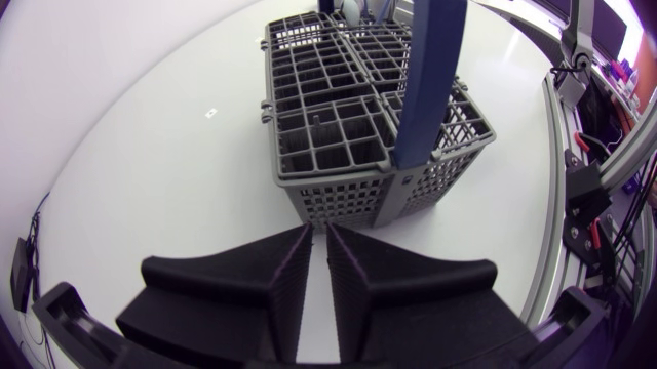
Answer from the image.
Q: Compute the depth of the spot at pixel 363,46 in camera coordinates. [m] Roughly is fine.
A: 0.20m
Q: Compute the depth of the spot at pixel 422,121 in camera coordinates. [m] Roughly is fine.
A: 0.11m
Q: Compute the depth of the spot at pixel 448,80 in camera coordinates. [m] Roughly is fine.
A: 0.09m
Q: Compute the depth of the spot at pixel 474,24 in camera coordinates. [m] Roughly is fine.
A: 0.48m
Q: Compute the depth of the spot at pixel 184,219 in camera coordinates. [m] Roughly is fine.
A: 0.24m
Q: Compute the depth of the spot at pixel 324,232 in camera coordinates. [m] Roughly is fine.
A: 0.22m
